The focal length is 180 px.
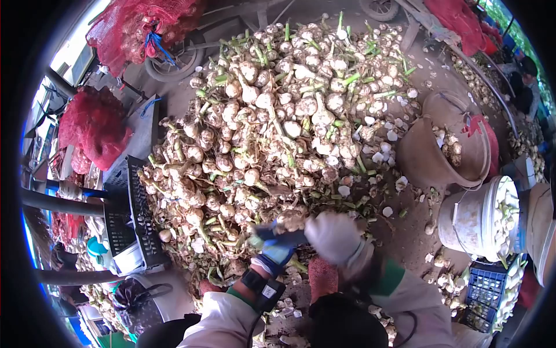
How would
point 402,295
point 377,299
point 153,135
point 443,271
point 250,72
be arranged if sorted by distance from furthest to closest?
point 153,135, point 443,271, point 250,72, point 377,299, point 402,295

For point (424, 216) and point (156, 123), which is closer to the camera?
point (424, 216)

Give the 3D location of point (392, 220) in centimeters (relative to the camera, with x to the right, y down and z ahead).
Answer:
(34.4, 14.6, 55.0)

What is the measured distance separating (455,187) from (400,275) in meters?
0.548

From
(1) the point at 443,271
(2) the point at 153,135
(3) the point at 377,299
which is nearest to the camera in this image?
(3) the point at 377,299

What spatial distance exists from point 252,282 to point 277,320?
0.377m

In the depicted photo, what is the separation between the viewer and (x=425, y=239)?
51.7 centimetres

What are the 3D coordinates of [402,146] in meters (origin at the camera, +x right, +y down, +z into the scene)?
(0.377, -0.115, 0.537)

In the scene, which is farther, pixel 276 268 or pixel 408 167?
pixel 408 167

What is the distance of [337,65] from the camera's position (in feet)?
1.631

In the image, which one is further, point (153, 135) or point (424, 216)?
point (153, 135)

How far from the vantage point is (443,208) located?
50.1 centimetres

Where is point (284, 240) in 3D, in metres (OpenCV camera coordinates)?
(-0.018, 0.113, 0.317)

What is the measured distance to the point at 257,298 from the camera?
0.933 ft

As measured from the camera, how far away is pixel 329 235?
0.303m

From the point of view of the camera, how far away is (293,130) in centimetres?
48.1

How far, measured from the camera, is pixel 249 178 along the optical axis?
52.6cm

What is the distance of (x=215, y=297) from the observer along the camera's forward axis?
0.873 feet

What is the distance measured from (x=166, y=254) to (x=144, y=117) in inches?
26.23

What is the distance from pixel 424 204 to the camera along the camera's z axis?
0.545 metres

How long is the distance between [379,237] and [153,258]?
78.4 centimetres

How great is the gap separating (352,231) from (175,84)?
112.0 cm

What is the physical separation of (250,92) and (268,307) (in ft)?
1.608
